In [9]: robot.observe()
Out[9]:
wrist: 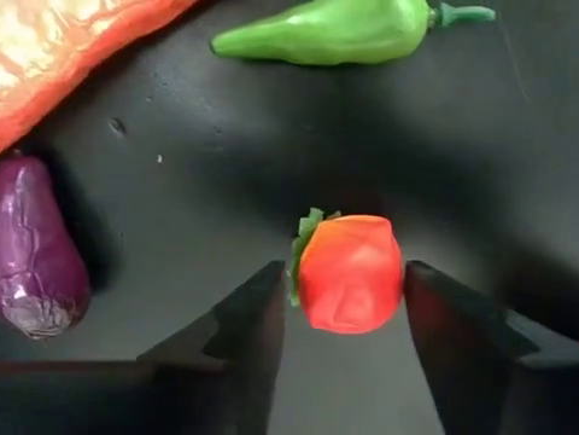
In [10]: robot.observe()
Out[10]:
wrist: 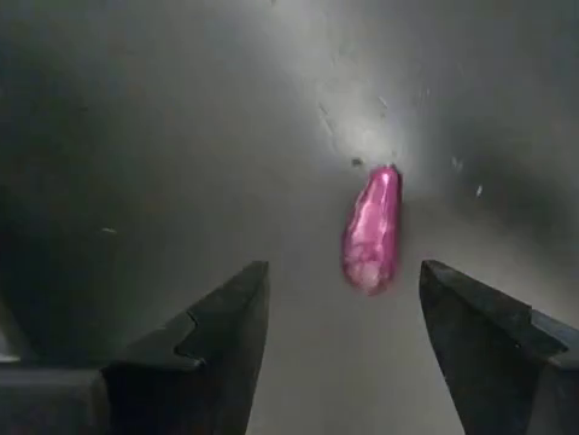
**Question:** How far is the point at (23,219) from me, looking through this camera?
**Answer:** about 28.7 cm

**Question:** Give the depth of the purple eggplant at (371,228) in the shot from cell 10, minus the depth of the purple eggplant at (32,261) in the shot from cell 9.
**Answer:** 4.6 cm

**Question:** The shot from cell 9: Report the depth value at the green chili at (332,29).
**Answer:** about 9.5 cm

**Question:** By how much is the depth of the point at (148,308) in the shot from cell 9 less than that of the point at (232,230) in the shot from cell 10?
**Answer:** 7.4 cm

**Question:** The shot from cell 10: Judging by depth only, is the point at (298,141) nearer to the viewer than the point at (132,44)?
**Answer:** yes

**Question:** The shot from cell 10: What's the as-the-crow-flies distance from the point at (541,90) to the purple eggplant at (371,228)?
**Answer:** about 8.8 cm

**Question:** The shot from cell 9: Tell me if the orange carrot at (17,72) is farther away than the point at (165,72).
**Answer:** no

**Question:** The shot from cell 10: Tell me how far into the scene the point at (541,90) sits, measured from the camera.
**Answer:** about 15.0 cm

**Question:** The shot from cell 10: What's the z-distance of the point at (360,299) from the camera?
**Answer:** about 19.5 cm

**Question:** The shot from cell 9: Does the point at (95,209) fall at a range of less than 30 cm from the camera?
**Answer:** yes

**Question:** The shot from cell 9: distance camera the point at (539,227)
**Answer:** about 11.7 cm

